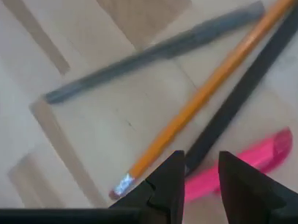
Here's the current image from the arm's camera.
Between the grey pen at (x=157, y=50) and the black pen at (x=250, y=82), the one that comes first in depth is the black pen.
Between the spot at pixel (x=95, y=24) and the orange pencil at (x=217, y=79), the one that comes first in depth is the orange pencil at (x=217, y=79).
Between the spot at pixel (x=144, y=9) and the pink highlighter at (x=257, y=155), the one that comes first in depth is the pink highlighter at (x=257, y=155).
